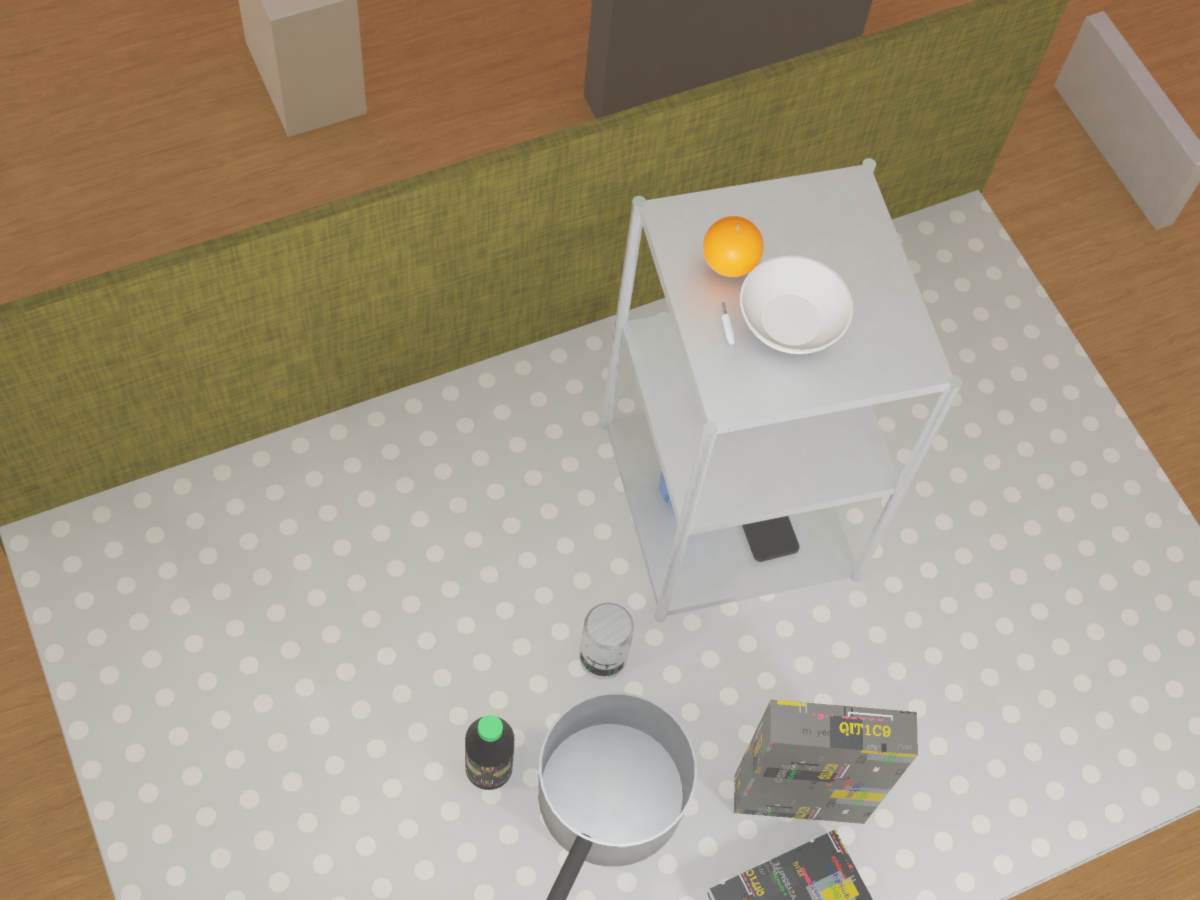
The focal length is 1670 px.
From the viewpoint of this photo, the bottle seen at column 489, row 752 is 6.8 feet away.
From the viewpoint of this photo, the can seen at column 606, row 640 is 7.1 feet away.
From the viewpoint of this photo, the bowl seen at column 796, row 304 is 6.3 feet away.
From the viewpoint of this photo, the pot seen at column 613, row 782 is 7.3 feet away.
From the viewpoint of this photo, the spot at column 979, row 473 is 8.1 feet away.
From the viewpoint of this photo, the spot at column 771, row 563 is 7.7 feet away.
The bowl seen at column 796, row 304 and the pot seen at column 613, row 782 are 2.3 feet apart.
